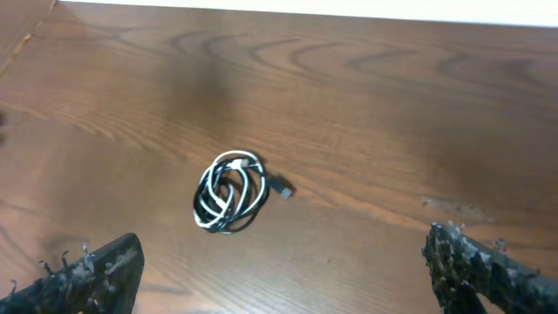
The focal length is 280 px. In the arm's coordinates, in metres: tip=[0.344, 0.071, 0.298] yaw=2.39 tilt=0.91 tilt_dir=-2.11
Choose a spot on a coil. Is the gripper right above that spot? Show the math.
Coil: at (232, 192)
Spot straight below the gripper: (336, 284)
Error right in the picture ~ -0.142 m
Error up in the picture ~ 0.124 m
Picture right, in the arm's axes = (cos(yaw), sin(yaw)) = (cos(2.39), sin(2.39)) = (-0.731, 0.683)
Picture up, in the arm's axes = (-sin(yaw), cos(yaw)) = (-0.683, -0.731)
Move = error right * picture right + error up * picture up = -0.142 * (-0.731, 0.683) + 0.124 * (-0.683, -0.731) = (0.019, -0.188) m
New position = tip + move = (0.344, 0.071) + (0.019, -0.188) = (0.363, -0.117) m
Length of the move = sqrt(0.019**2 + (-0.188)**2) = 0.189 m
Lined up (within 0.02 m)? 0.189 >= 0.02, so no
